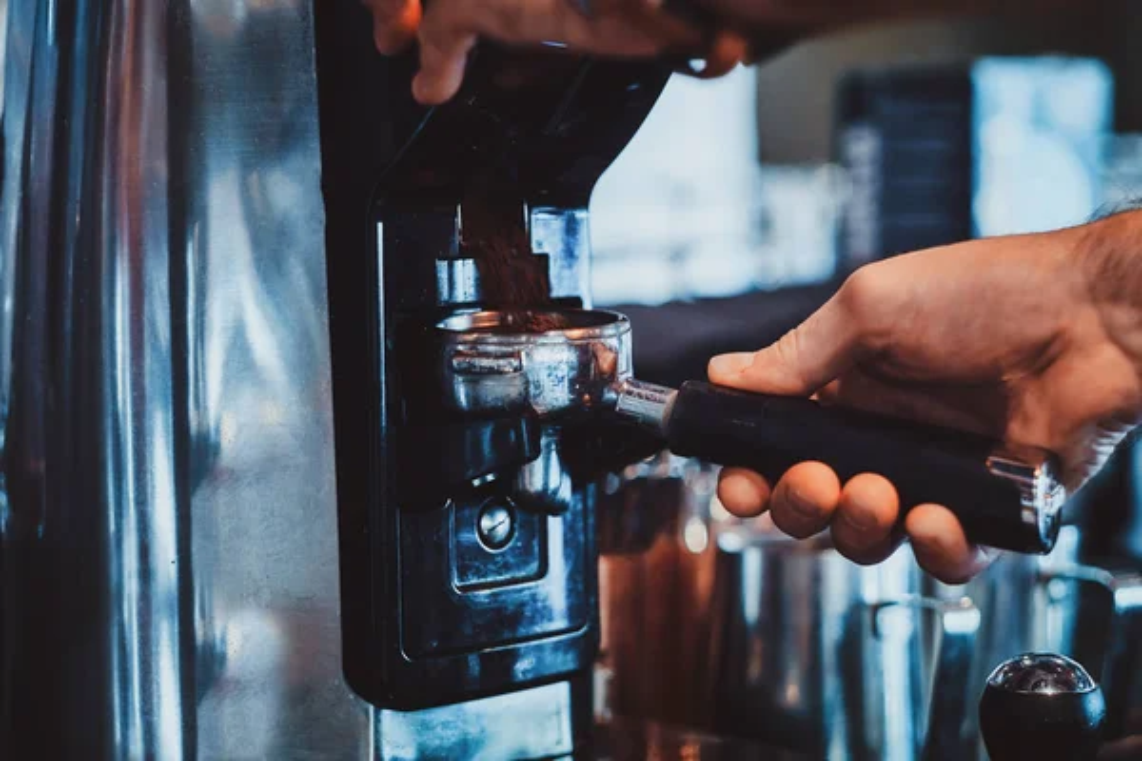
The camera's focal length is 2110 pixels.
(1) Camera-to-portafilter range?
Solution: 727 mm
(2) depth from camera for the surface at (870, 295)
Solution: 805 mm
(3) I'd like the distance from the camera to the surface at (263, 227).
Solution: 780 mm
(4) Give the depth of the surface at (511, 345) relative to the camera.
Solution: 712 mm
(5) camera to the surface at (88, 84) distance pls
Solution: 763 mm
(6) how far away is the portafilter at (739, 423) from the surface at (870, 295)
Solution: 107 mm
